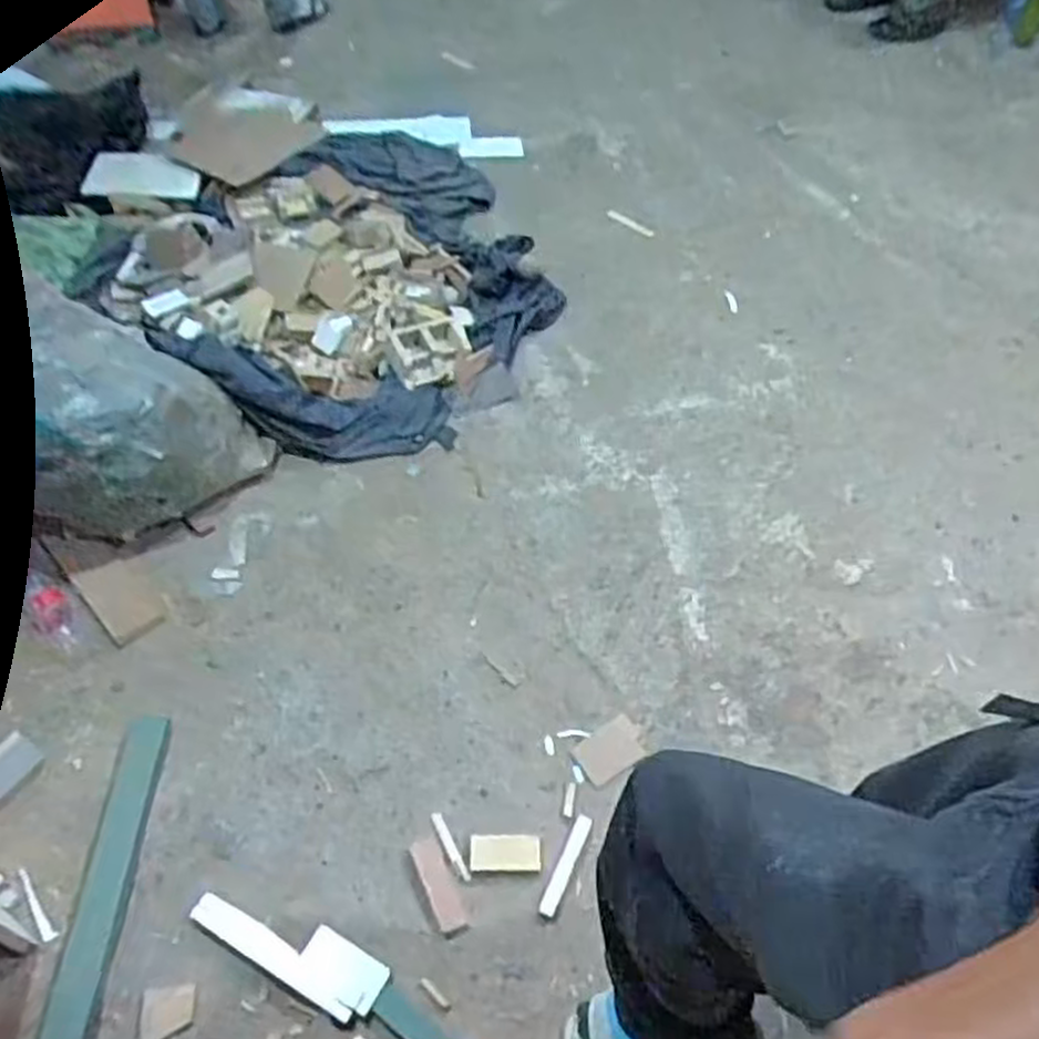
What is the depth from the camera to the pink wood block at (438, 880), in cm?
121.5
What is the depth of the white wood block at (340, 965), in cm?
114.4
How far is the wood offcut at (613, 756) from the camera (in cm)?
135.4
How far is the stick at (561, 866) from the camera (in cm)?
124.3
